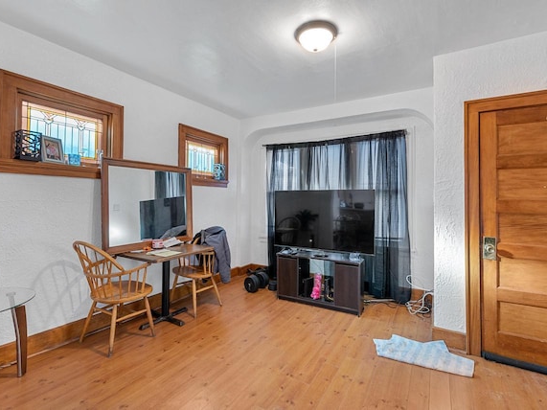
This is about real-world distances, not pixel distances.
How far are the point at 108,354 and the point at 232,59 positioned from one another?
2.79 meters

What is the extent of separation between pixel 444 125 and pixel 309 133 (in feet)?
7.11

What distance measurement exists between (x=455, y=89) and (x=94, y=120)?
340 cm

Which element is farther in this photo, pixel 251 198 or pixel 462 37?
pixel 251 198

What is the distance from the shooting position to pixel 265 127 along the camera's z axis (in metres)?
4.44

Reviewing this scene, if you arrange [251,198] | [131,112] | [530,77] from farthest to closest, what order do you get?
[251,198], [131,112], [530,77]

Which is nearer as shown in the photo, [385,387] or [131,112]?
[385,387]

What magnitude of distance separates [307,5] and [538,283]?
2641mm

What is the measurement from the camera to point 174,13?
6.63 ft

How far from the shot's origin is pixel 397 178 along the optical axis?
3.64 m

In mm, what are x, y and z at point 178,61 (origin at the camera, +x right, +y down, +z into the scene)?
(-901, -1364, 2735)

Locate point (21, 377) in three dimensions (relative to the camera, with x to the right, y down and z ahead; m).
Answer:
(-1.82, 1.25, 2.10)

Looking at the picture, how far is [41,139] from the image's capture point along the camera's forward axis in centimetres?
240

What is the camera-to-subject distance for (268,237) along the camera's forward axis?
4.61 metres

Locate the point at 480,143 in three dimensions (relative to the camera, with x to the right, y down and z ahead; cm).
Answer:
(171, -51, 231)

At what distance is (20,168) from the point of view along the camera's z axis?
230 centimetres

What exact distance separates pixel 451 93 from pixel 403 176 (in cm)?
131

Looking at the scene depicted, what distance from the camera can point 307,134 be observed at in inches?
173

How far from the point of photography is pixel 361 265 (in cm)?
324

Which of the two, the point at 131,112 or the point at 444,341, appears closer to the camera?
the point at 444,341

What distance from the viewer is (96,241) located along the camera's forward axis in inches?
111

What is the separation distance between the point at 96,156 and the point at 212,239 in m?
1.47

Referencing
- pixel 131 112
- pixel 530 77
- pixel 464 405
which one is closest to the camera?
pixel 464 405
